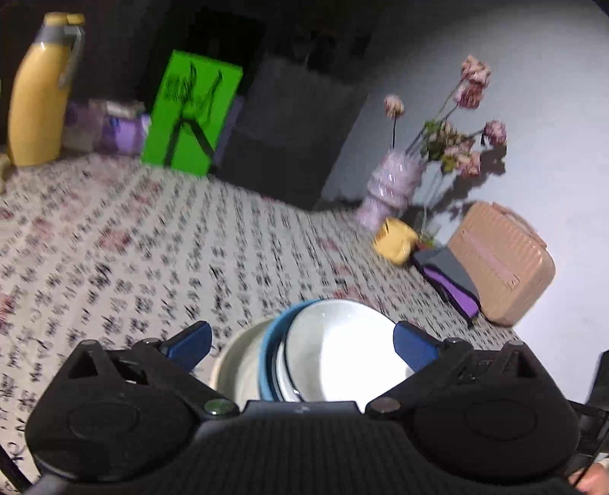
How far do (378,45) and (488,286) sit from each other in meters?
2.044

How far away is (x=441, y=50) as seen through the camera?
111.5 centimetres

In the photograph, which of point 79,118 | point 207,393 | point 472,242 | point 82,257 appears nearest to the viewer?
point 207,393

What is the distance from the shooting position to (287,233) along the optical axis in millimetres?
576

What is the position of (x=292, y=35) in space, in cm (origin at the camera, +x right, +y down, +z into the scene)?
(-11.9, -242.7, 248.1)

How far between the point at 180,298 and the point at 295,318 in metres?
0.175

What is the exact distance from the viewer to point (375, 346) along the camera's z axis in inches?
9.03

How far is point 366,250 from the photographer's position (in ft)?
2.208

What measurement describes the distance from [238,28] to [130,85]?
6.801 ft

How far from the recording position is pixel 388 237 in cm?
67.6

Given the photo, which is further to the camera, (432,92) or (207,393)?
(432,92)

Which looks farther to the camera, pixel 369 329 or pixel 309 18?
pixel 309 18

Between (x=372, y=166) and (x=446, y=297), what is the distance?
1.139 meters

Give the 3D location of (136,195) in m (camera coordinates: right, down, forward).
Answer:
(-0.307, -0.106, 0.454)

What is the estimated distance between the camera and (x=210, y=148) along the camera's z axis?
617mm

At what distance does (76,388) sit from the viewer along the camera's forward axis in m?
0.052

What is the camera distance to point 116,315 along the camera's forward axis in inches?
9.68
